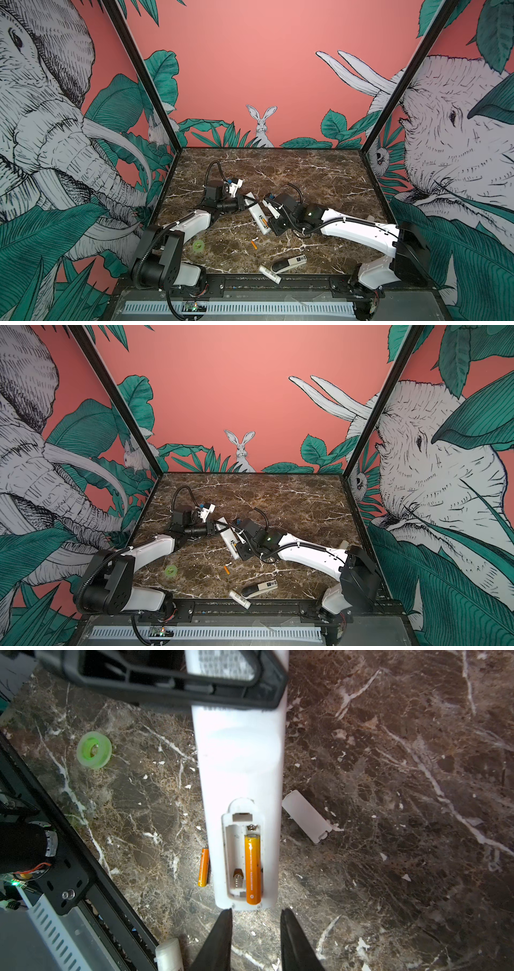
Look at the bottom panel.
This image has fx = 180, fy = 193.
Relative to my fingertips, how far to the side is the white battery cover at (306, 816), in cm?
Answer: right: 6.1 centimeters
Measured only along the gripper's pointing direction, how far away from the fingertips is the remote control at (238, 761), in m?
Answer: 0.038 meters
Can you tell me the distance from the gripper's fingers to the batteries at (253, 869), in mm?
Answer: 29 millimeters
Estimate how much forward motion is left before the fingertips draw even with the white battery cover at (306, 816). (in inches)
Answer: 4.8 inches
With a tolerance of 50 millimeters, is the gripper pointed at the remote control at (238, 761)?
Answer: nope
